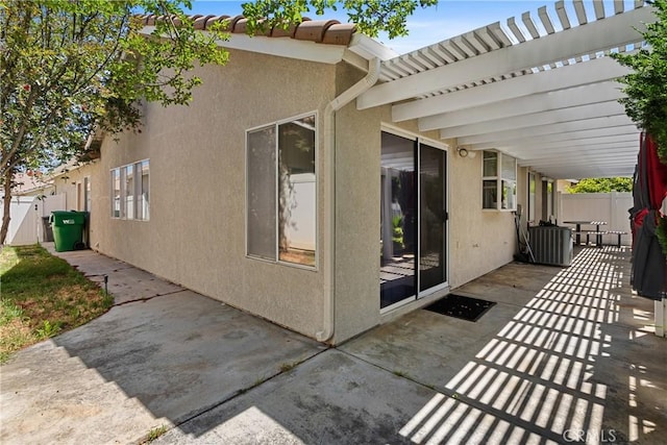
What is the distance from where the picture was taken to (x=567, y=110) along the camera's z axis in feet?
13.9

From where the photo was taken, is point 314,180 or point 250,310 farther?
point 250,310

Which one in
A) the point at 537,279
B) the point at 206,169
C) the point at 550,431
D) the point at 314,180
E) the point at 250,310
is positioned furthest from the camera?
the point at 537,279

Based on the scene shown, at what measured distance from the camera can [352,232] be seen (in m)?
3.86

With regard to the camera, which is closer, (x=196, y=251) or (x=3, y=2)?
(x=3, y=2)

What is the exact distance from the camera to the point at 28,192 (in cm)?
1792

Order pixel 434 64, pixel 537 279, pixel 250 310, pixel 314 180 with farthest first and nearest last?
1. pixel 537 279
2. pixel 250 310
3. pixel 314 180
4. pixel 434 64

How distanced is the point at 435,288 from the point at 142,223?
685 centimetres

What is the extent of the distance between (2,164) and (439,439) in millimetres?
5952

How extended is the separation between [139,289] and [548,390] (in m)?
6.50

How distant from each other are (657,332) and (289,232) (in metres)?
4.59

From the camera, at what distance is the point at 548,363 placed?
3244 mm

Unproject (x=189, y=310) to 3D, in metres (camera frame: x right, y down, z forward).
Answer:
(-2.20, 1.33, 4.94)

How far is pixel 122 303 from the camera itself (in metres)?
5.29

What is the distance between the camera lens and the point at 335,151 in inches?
141

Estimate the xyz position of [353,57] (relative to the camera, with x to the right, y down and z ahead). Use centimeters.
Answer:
(21, -171, 336)

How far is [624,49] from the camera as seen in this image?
282 cm

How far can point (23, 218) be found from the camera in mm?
14133

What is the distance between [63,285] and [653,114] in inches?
342

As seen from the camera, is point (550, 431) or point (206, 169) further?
point (206, 169)

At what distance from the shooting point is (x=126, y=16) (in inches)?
187

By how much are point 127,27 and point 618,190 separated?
25.9m

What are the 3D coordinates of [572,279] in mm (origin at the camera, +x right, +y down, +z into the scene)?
(5082, 1218, 6898)
